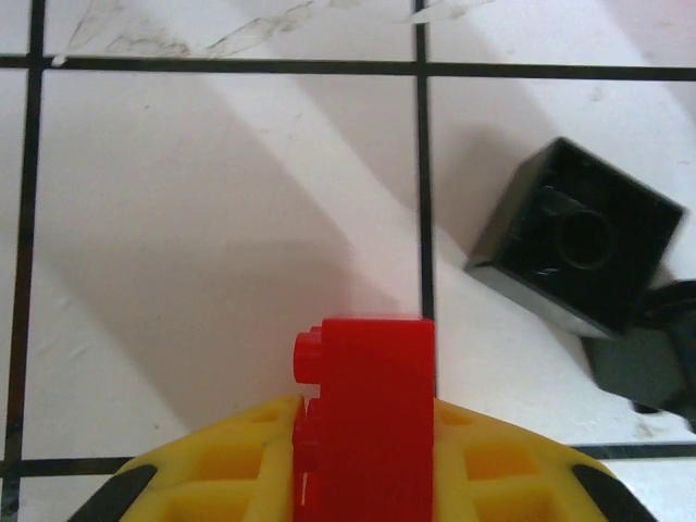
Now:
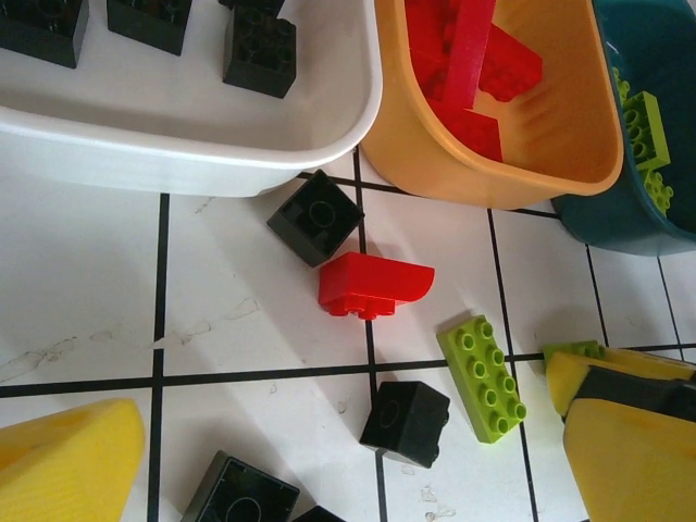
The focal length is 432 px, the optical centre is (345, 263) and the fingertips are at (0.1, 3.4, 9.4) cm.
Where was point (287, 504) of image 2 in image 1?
[665, 230]
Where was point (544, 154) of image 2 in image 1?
out of view
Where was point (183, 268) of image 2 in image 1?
out of view
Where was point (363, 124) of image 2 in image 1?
out of view
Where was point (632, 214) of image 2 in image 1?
out of view
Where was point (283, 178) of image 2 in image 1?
out of view
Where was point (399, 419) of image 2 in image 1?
out of view
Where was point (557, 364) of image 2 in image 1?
out of view
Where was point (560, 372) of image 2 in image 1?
out of view
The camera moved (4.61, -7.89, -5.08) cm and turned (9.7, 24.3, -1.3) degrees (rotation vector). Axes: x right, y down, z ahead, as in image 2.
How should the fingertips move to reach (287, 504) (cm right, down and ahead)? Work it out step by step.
Match in image 1: (665, 230)
Lens distortion: small
With the camera's turn undone = (665, 230) rotated by (-9.7, -24.3, 1.3) degrees = (439, 308)
Disparity in y = 308 - 504 = -196 px
Pixels from centre = 308 - 263 = 45 px
Depth = (focal length × move down - pixels from centre × move ahead) / disparity = (432 × (-7.89) - 45 × (-5.08)) / (-196) = (-3408.48 - (-228.6)) / (-196) = -3179.88 / (-196) = 16.2 cm
Right of the camera = (x - centre x) × depth / focal length = (287 - 345) × 16.2 / 432 = -2.2 cm
Down from the camera = (y - centre y) × depth / focal length = (504 - 263) × 16.2 / 432 = 9.0 cm
Offset = (right, down, depth) - fingertips = (-2.2, 9.0, 16.2) - (0.1, 3.4, 9.4) = (-2.3, 5.6, 6.8) cm
Between the fingers? no
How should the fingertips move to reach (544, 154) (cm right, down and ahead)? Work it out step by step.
Match in image 1: out of view, so can't triangulate
Depth ≈ 29.5 cm
Right of the camera = (x - centre x) × depth / focal length = (544 - 345) × 29.5 / 432 = 13.6 cm
Down from the camera = (y - centre y) × depth / focal length = (154 - 263) × 29.5 / 432 = -7.4 cm
Offset = (right, down, depth) - fingertips = (13.6, -7.4, 29.5) - (0.1, 3.4, 9.4) = (13.5, -10.8, 20.1) cm
Between the fingers? no
